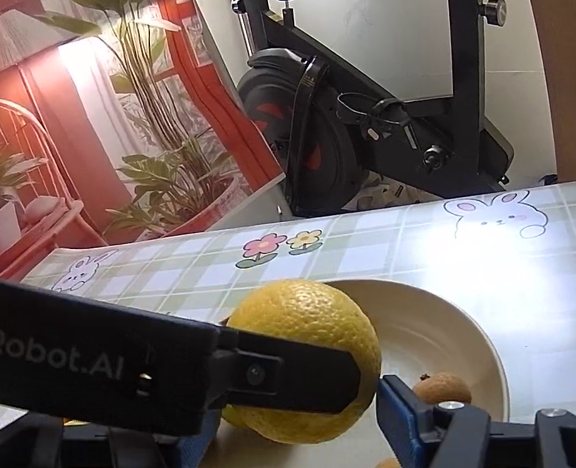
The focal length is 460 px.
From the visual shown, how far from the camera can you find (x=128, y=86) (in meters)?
1.043

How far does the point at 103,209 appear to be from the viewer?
3.412 ft

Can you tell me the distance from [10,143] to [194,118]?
0.482 meters

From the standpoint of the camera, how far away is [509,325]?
0.232 m

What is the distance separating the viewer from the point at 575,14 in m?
0.334

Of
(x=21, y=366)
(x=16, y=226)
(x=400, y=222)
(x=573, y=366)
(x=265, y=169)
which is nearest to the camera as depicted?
(x=21, y=366)

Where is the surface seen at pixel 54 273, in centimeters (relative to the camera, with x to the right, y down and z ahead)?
(-30.2, 4.7, 55.4)

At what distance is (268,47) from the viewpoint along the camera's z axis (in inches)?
46.05

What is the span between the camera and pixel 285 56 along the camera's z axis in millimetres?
1119

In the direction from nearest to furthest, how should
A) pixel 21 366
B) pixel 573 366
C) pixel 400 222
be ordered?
pixel 21 366, pixel 573 366, pixel 400 222

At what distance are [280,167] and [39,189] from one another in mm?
642

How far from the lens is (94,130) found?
100.1cm

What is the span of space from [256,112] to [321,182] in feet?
0.881

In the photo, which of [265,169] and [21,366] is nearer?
[21,366]

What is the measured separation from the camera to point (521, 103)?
1033 millimetres

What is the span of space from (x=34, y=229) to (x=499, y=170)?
1007mm

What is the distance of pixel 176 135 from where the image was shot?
1.147 meters

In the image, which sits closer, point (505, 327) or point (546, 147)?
point (505, 327)

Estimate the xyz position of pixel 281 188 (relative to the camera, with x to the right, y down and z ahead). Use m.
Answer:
(-0.019, -0.131, 1.341)

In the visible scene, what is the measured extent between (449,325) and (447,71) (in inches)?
45.75

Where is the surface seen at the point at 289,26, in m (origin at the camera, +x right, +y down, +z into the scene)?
(0.003, -0.513, 1.079)

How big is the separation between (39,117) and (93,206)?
24.6cm
